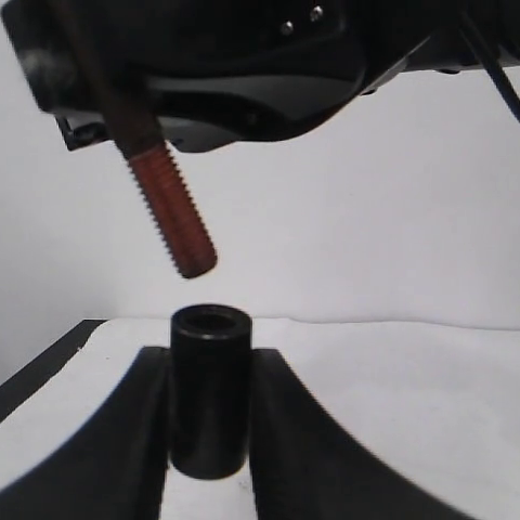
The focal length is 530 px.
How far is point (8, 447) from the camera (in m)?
0.568
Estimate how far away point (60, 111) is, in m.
0.101
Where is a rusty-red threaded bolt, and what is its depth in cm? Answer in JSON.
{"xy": [172, 217], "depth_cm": 10.3}
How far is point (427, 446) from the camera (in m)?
0.484
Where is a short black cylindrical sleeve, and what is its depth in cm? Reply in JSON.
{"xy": [210, 379], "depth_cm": 10.6}
